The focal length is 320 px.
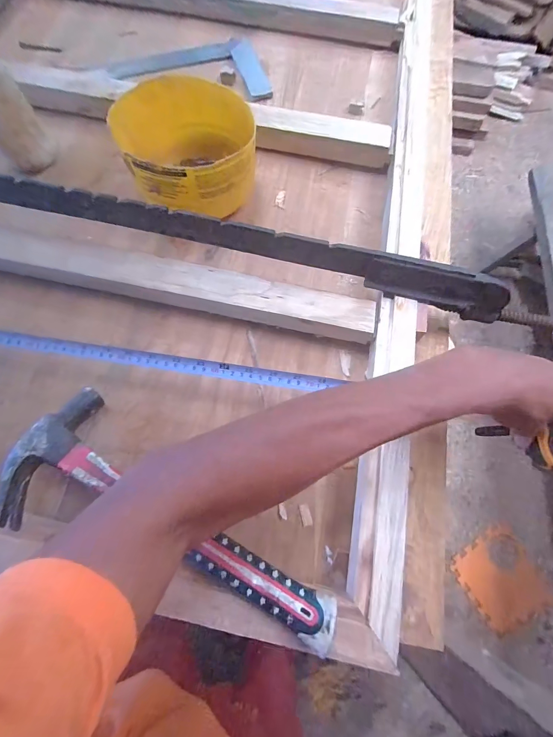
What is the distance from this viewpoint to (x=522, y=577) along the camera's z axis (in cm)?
122.0

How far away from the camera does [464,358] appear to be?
25.0 centimetres

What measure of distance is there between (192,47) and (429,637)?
3.014 ft

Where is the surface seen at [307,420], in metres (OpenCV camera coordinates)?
(0.021, 0.034, 0.212)

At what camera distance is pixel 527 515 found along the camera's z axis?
1.28 meters

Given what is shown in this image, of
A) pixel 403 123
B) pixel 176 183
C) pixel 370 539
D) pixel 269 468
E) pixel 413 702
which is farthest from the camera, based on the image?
pixel 413 702

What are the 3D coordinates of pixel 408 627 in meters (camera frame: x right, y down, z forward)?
(0.127, 0.247, 0.309)

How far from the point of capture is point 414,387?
225 millimetres

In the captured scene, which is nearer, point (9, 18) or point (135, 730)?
point (135, 730)

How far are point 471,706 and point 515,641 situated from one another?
991 mm

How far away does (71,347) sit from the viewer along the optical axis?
0.34 metres

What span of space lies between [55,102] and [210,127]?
252 millimetres

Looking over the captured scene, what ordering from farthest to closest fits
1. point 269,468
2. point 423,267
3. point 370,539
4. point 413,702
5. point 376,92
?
point 413,702, point 376,92, point 423,267, point 370,539, point 269,468

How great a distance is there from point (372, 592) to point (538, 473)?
1462mm

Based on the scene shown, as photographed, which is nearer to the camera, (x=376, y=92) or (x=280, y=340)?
(x=280, y=340)

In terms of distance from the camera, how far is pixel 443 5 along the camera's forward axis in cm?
64.8

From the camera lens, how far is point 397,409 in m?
0.22

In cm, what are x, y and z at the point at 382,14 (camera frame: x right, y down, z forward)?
(19.1, -63.6, 58.1)

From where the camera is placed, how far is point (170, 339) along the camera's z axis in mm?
400

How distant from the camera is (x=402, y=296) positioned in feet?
1.22

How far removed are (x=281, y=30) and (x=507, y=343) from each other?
1.49 meters

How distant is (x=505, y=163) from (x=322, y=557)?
8.539ft

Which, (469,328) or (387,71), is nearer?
(387,71)
